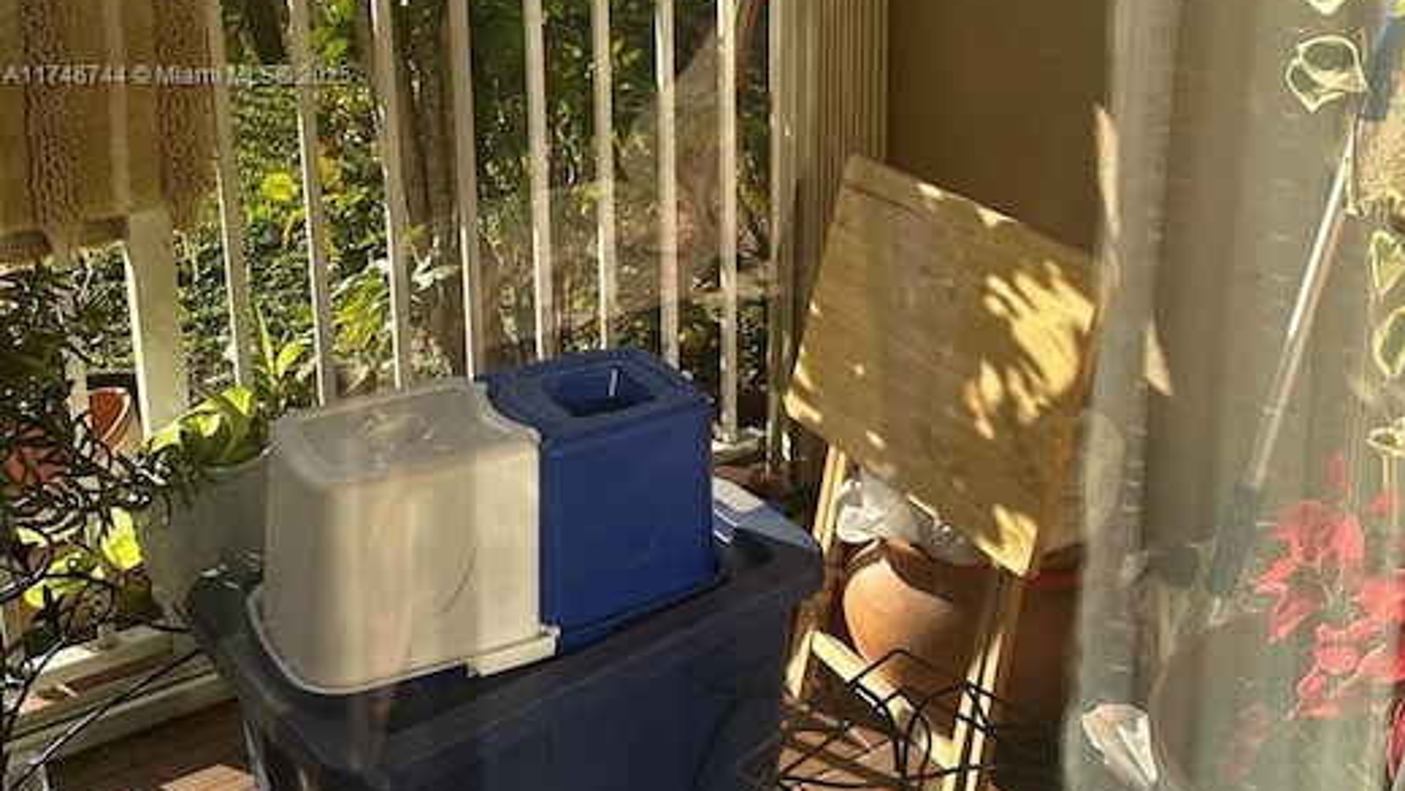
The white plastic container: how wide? Best guess: 0.32 meters.
